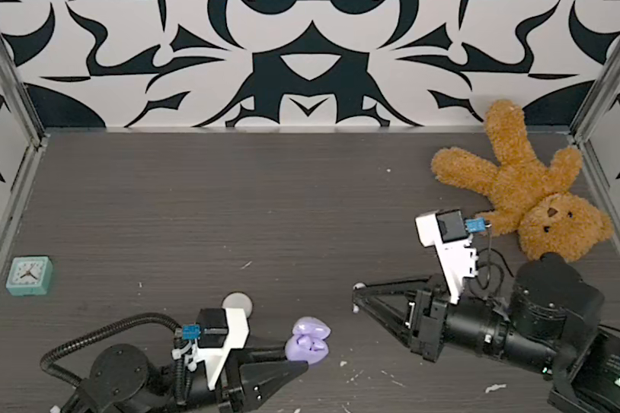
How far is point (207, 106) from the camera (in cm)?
124.1
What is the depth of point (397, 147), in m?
1.275
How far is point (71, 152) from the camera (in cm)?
124.7
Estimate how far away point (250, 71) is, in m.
1.179
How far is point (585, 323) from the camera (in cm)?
47.3
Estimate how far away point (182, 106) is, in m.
1.241
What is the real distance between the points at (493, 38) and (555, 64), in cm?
14.6
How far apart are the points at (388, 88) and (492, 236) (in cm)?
37.4
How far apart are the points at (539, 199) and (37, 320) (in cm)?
88.7
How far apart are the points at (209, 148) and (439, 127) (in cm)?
50.8
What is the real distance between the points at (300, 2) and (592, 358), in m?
0.778
